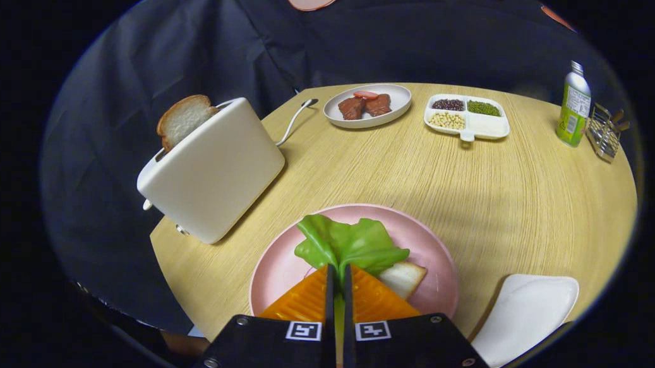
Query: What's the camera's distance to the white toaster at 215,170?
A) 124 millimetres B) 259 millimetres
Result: B
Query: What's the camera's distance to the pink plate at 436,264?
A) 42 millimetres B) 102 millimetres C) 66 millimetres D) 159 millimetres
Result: D
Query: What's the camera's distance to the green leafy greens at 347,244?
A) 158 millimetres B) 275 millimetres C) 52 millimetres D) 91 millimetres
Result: A
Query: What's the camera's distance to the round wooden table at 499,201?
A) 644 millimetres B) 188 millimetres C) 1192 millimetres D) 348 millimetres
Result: B
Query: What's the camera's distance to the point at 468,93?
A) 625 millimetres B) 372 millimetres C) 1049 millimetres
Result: B
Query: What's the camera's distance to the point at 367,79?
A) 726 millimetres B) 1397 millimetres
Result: A
